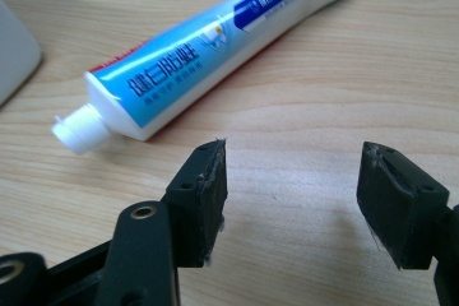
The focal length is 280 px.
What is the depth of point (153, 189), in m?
0.13
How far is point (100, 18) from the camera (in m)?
0.19
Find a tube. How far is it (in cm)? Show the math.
Position in the image: (147, 84)
Edge pixels: (173, 27), (206, 91)
Size in the image = sqrt((206 - 173)**2 + (91 - 27)**2) = 72 px
Actual size ~ 3.2 cm
Depth = focal length * actual size / size in the image = 280 * 3.2 / 72 = 12.4 cm
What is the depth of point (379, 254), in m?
0.11
